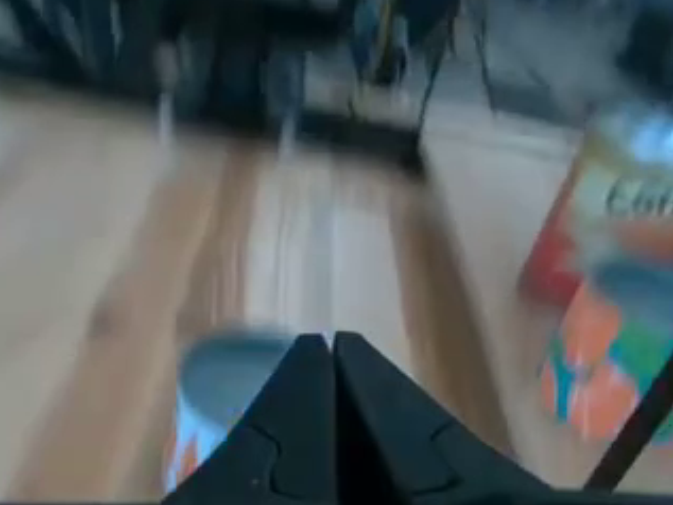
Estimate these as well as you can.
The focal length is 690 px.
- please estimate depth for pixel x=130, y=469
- About 28.8 centimetres.
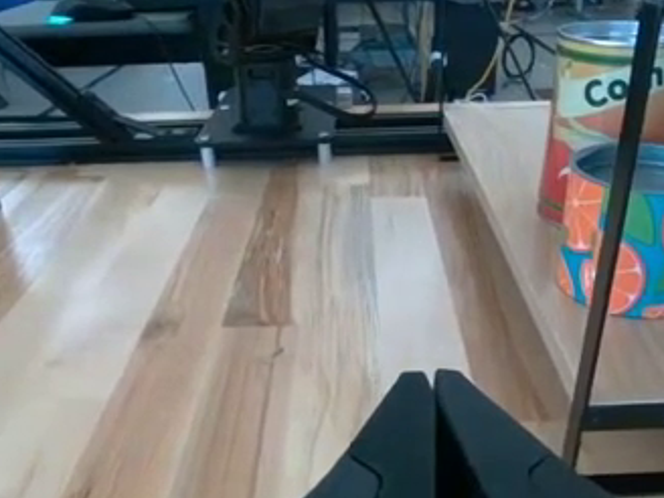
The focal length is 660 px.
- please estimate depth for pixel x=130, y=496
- About 26.8 centimetres.
